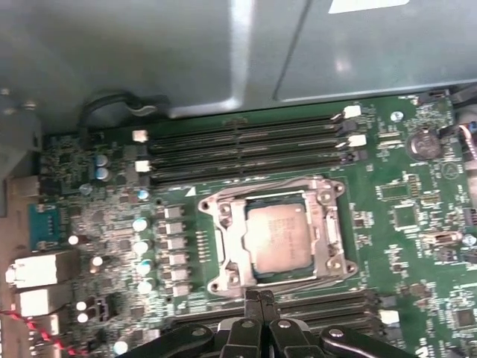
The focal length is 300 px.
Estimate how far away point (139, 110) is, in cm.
18.8
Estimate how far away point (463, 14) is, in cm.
13.0
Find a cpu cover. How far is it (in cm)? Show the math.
Pixel: (329, 227)
Opposite edges: (216, 245), (339, 227)
Apparent size = √((339 - 216)² + (245 - 227)²) = 124 px
Real size ≈ 8.5 cm
Distance = focal length × real size / apparent size = 300 × 8.5 / 124 = 20.6 cm
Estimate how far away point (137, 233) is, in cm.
20.2
